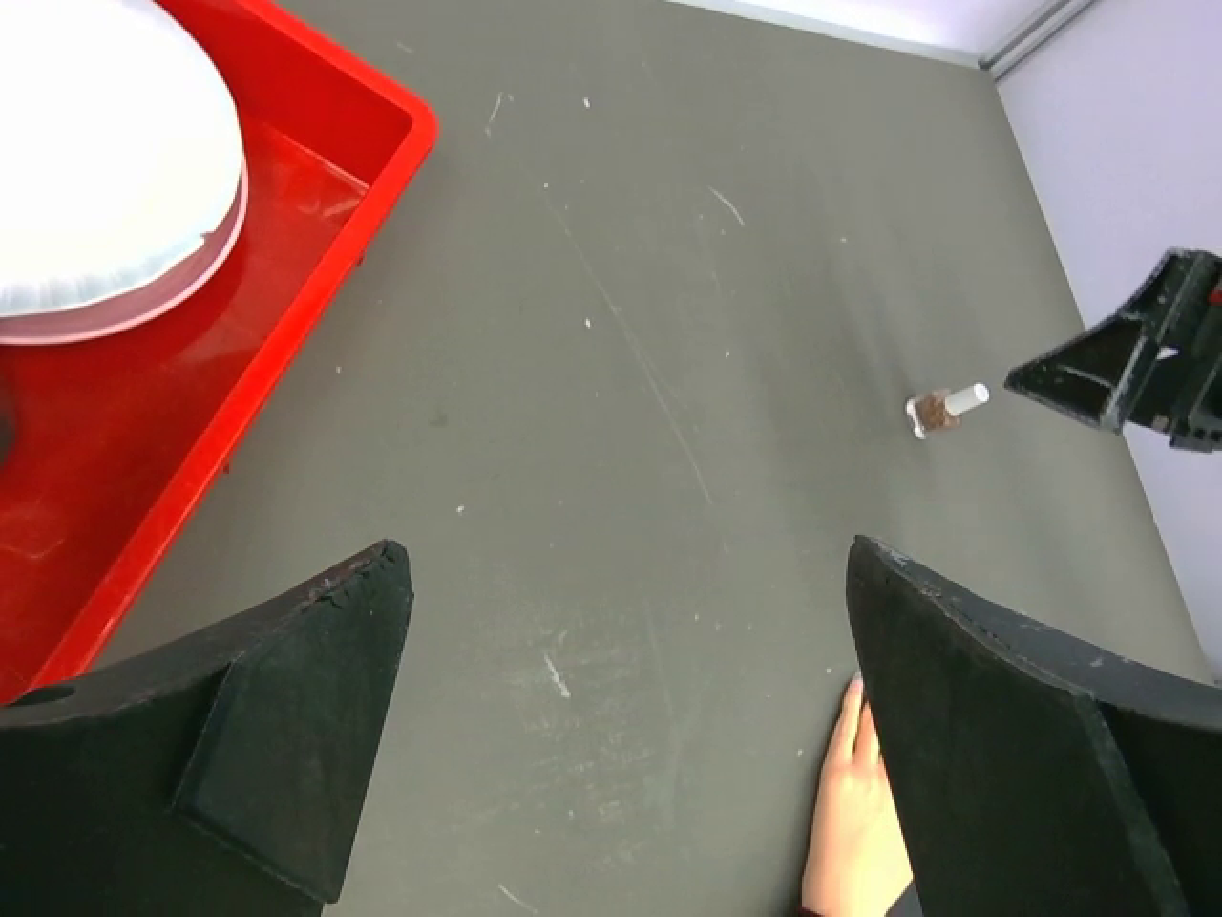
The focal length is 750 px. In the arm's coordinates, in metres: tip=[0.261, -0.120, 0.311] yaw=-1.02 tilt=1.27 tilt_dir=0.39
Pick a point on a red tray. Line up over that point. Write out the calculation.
Red tray: at (134, 419)
Where the gripper would land: (391, 669)
Offset right in the picture ≈ -0.143 m
Offset up in the picture ≈ 0.118 m
Picture right, in the arm's axes = (cos(yaw), sin(yaw)) = (cos(-1.02), sin(-1.02)) = (0.523, -0.852)
Picture up, in the arm's axes = (-sin(yaw), cos(yaw)) = (0.852, 0.523)
Move = offset right × picture right + offset up × picture up = -0.143 × (0.523, -0.852) + 0.118 × (0.852, 0.523) = (0.026, 0.184) m
Target = tip + move = (0.261, -0.120) + (0.026, 0.184) = (0.287, 0.064) m
Distance to move = √(0.026² + 0.184²) = 0.186 m
Lined up before moving (within 0.02 m)? 0.186 ≥ 0.02, so no
